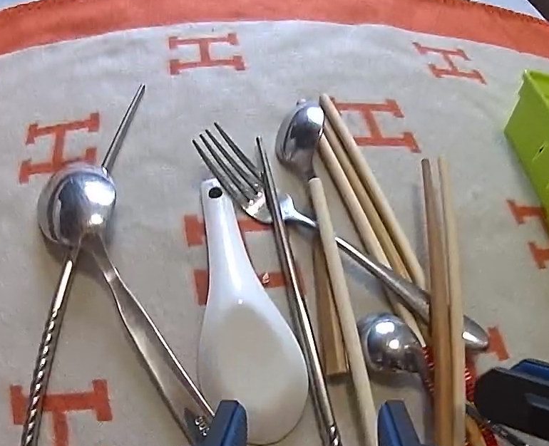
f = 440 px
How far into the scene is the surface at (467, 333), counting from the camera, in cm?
18 cm

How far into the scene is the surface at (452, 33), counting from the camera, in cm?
32 cm

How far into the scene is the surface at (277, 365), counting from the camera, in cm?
15 cm

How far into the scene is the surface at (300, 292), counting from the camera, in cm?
18 cm

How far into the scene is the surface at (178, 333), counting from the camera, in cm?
17 cm

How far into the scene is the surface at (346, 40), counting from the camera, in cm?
29 cm

